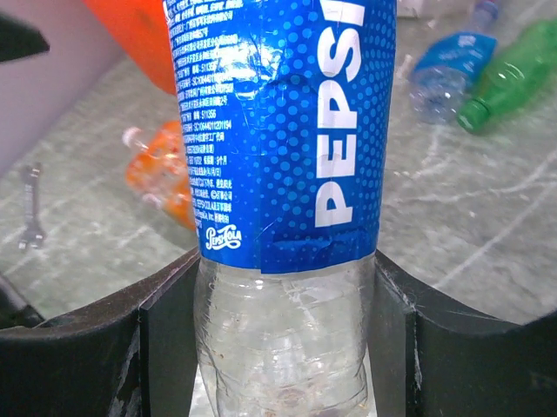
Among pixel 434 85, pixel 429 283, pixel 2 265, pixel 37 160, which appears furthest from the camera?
pixel 37 160

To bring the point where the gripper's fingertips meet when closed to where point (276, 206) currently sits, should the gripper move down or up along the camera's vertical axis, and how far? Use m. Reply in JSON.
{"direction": "up", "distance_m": 0.019}

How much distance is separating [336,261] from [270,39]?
0.058m

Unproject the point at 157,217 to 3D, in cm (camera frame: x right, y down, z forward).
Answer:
(-15.6, 1.2, 50.2)

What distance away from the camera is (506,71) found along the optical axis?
38.8 cm

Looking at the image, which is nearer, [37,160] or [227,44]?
[227,44]

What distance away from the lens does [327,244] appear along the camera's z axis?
99mm

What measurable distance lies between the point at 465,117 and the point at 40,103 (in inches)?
26.30

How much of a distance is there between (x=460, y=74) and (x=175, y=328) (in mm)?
431

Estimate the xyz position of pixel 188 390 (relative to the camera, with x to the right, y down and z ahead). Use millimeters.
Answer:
(-29, 59, 124)

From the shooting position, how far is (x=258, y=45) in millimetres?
87

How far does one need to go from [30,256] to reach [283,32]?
576 millimetres

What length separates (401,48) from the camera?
0.519 metres

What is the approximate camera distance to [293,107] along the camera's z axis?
0.089 meters

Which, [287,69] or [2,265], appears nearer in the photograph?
[287,69]

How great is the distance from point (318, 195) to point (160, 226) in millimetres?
430

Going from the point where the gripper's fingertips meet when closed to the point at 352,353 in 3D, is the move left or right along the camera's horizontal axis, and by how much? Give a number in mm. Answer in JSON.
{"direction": "right", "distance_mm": 18}

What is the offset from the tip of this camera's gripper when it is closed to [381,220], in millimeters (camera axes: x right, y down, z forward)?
(108, -5, 255)

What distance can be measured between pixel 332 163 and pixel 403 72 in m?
0.464

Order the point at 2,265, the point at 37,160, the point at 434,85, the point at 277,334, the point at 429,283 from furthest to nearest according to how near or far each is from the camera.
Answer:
the point at 37,160 → the point at 2,265 → the point at 434,85 → the point at 429,283 → the point at 277,334

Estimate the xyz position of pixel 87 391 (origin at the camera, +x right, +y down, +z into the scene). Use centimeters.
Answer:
(-3.3, 3.2, 6.7)

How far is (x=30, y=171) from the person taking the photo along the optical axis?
0.630m

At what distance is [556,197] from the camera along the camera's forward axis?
357 millimetres

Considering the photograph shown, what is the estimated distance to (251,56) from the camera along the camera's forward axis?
0.088m

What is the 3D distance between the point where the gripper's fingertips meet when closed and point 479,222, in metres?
0.297

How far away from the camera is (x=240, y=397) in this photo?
112 millimetres
